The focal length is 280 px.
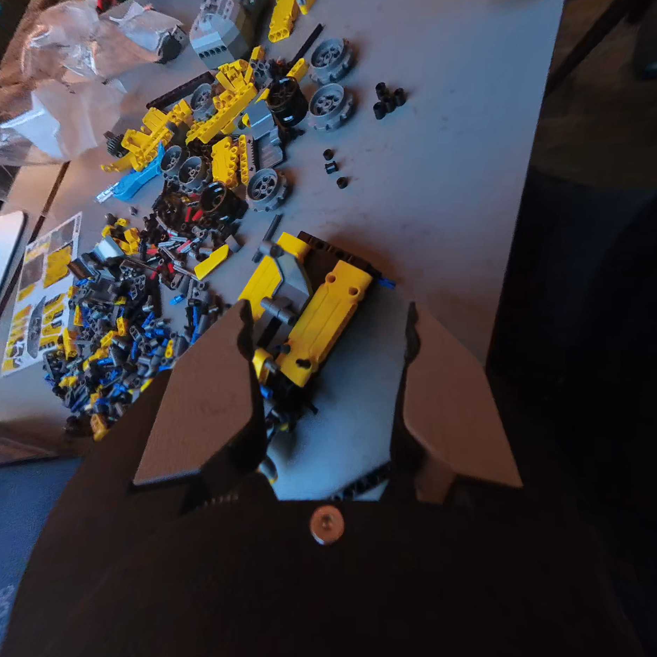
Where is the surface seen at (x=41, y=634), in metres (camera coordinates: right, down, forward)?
(-0.042, 0.045, 0.042)

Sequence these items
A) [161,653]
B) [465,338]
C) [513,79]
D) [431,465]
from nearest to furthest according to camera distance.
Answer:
1. [161,653]
2. [431,465]
3. [465,338]
4. [513,79]

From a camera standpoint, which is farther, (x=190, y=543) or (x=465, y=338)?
(x=465, y=338)

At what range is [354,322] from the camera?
0.186m

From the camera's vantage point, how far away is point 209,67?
30.6 cm

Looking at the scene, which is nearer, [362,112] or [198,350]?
[198,350]

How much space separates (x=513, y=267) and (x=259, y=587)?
11.25 inches

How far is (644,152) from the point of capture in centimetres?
70.5

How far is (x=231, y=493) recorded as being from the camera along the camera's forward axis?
70 mm

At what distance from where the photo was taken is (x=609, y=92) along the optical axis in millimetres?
761

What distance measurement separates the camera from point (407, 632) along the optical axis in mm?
39

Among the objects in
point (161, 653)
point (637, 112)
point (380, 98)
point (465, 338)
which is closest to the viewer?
point (161, 653)

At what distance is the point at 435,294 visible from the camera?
169 mm

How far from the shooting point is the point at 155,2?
42.9cm

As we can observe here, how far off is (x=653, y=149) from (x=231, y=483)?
3.788 ft

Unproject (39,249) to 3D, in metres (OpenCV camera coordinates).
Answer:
(-0.396, -0.108, 0.391)

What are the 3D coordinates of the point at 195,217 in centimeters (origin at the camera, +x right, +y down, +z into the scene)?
(-12.6, -10.5, 26.9)

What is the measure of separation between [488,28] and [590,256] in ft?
0.588

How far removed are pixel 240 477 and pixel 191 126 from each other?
0.360 metres

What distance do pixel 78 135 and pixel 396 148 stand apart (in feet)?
1.279

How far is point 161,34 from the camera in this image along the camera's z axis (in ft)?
1.154

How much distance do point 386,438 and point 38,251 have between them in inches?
20.40
